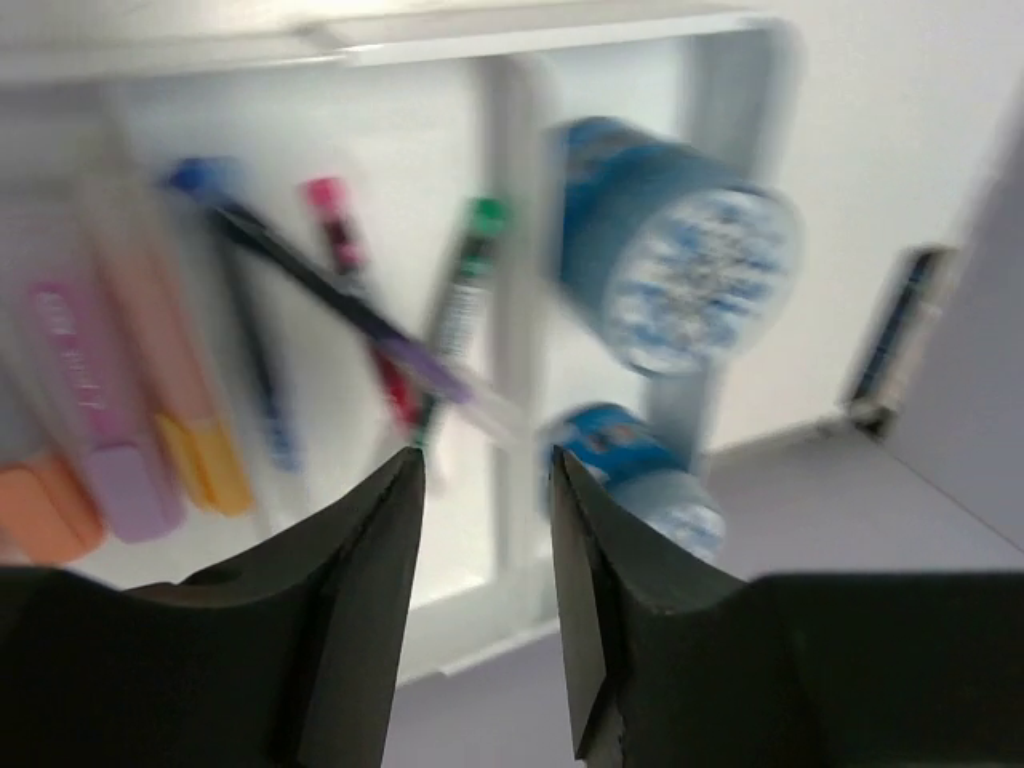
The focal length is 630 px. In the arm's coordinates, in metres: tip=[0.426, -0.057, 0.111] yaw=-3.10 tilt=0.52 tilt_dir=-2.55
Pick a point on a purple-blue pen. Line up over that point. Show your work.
Purple-blue pen: pixel (346, 312)
Where the gripper would land: (382, 306)
Offset right in the image ~ -0.013 m
Offset up in the image ~ 0.003 m
Image right, in the arm's axes = (cos(yaw), sin(yaw)) = (cos(-3.10), sin(-3.10)) = (-0.999, -0.042)
Image up, in the arm's axes = (-sin(yaw), cos(yaw)) = (0.042, -0.999)
Move = offset right * image right + offset up * image up = -0.013 * (-0.999, -0.042) + 0.003 * (0.042, -0.999) = (0.013, -0.002) m
Target = tip + move = (0.426, -0.057) + (0.013, -0.002) = (0.439, -0.059) m
Distance to move = sqrt(0.013**2 + (-0.002)**2) = 0.013 m
Lined up before the move (within 0.02 m)? 0.013 < 0.02, so yes
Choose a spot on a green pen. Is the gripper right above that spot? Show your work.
Green pen: pixel (464, 288)
Where the gripper would land: (382, 306)
Offset right in the image ~ 0.033 m
Offset up in the image ~ -0.002 m
Image right, in the arm's axes = (cos(yaw), sin(yaw)) = (cos(-3.10), sin(-3.10)) = (-0.999, -0.042)
Image up, in the arm's axes = (-sin(yaw), cos(yaw)) = (0.042, -0.999)
Move = offset right * image right + offset up * image up = 0.033 * (-0.999, -0.042) + (-0.002) * (0.042, -0.999) = (-0.033, 0.001) m
Target = tip + move = (0.426, -0.057) + (-0.033, 0.001) = (0.393, -0.056) m
Distance to move = sqrt((-0.033)**2 + 0.001**2) = 0.033 m
Lined up (within 0.02 m)? 0.033 >= 0.02, so no
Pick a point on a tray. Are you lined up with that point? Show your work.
Tray: pixel (517, 178)
Where the gripper would land: (382, 306)
Offset right in the image ~ 0.048 m
Offset up in the image ~ 0.039 m
Image right, in the arm's axes = (cos(yaw), sin(yaw)) = (cos(-3.10), sin(-3.10)) = (-0.999, -0.042)
Image up, in the arm's axes = (-sin(yaw), cos(yaw)) = (0.042, -0.999)
Move = offset right * image right + offset up * image up = 0.048 * (-0.999, -0.042) + 0.039 * (0.042, -0.999) = (-0.046, -0.041) m
Target = tip + move = (0.426, -0.057) + (-0.046, -0.041) = (0.380, -0.098) m
Distance to move = sqrt((-0.046)**2 + (-0.041)**2) = 0.062 m
Lined up (within 0.02 m)? 0.062 >= 0.02, so no
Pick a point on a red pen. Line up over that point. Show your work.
Red pen: pixel (341, 240)
Where the gripper would land: (382, 306)
Offset right in the image ~ -0.009 m
Offset up in the image ~ 0.023 m
Image right, in the arm's axes = (cos(yaw), sin(yaw)) = (cos(-3.10), sin(-3.10)) = (-0.999, -0.042)
Image up, in the arm's axes = (-sin(yaw), cos(yaw)) = (0.042, -0.999)
Move = offset right * image right + offset up * image up = -0.009 * (-0.999, -0.042) + 0.023 * (0.042, -0.999) = (0.010, -0.023) m
Target = tip + move = (0.426, -0.057) + (0.010, -0.023) = (0.436, -0.080) m
Distance to move = sqrt(0.010**2 + (-0.023)**2) = 0.025 m
Lined up before the move (within 0.02 m)? 0.025 >= 0.02, so no
